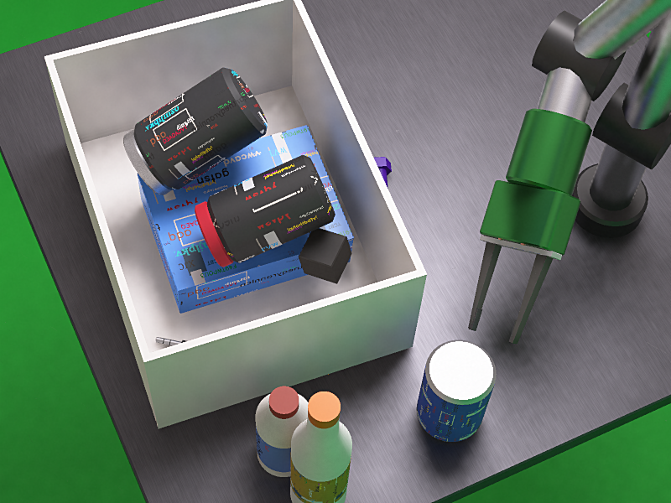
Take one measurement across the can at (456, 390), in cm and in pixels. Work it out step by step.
Actual size ≈ 7.2 cm
Endpoints: (422, 379), (488, 401)
Apparent size = sqrt((488 - 422)^2 + (401 - 379)^2) = 70 px
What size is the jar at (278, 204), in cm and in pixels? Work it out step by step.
Actual size ≈ 13.8 cm
Endpoints: (204, 238), (323, 185)
Apparent size = sqrt((323 - 204)^2 + (238 - 185)^2) = 130 px
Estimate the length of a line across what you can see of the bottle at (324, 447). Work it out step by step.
Actual size ≈ 5.8 cm
Endpoints: (291, 447), (351, 447)
Apparent size = 351 - 291 = 60 px
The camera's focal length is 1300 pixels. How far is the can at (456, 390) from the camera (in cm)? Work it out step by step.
Depth = focal length * actual size / apparent size = 1300 * 7.2 / 70 = 133.7 cm
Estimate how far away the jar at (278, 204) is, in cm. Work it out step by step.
Depth = focal length * actual size / apparent size = 1300 * 13.8 / 130 = 138.0 cm
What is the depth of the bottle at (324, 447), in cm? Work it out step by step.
Depth = focal length * actual size / apparent size = 1300 * 5.8 / 60 = 125.7 cm
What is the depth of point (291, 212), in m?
1.380
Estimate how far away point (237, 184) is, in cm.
140.7
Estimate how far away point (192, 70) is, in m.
1.559
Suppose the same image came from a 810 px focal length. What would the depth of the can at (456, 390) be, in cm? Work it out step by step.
Depth = focal length * actual size / apparent size = 810 * 7.2 / 70 = 83.3 cm
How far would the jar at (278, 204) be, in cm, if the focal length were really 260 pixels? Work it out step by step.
Depth = focal length * actual size / apparent size = 260 * 13.8 / 130 = 27.6 cm
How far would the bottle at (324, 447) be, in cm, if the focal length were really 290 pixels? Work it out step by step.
Depth = focal length * actual size / apparent size = 290 * 5.8 / 60 = 28.0 cm
